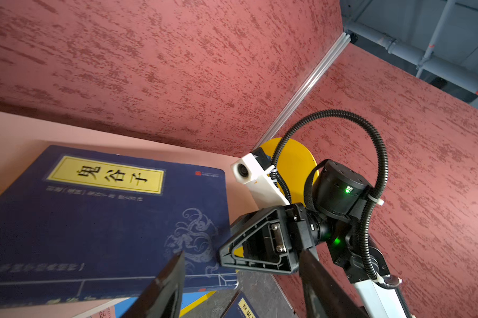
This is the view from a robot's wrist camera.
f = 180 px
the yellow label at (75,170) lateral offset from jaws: left 15.7 cm
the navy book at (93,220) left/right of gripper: left
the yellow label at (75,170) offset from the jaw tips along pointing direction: 8.8 cm
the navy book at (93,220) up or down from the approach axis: down
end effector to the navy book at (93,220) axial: 5.3 cm
